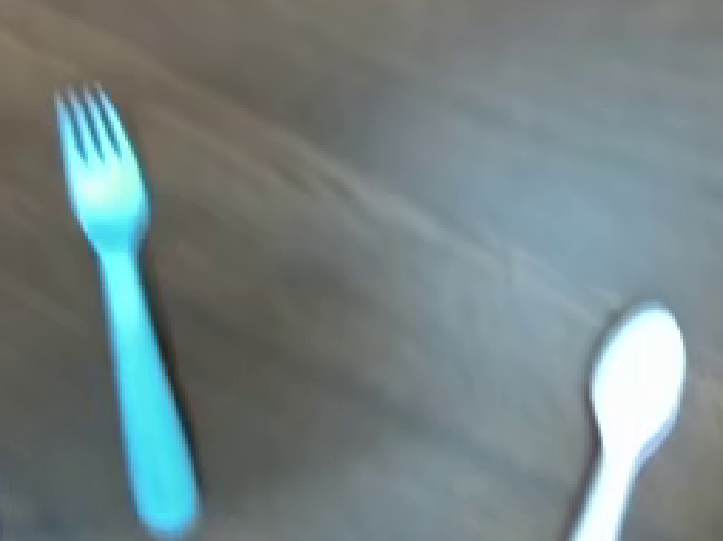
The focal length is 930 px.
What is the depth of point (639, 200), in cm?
36.9
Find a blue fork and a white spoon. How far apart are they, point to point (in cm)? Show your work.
Blue fork: at (106, 186), depth ≈ 33.5 cm
White spoon: at (639, 374), depth ≈ 35.5 cm
Gap in the image plane ≈ 21.0 cm
Depth gap = 35.5 − 33.5 = 2.0 cm
Straight-line distance = √(gap in the image plane² + depth gap²) = √(21.0² + 2.0²) = 21.1 cm
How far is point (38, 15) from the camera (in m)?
0.343
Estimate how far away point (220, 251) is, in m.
0.346
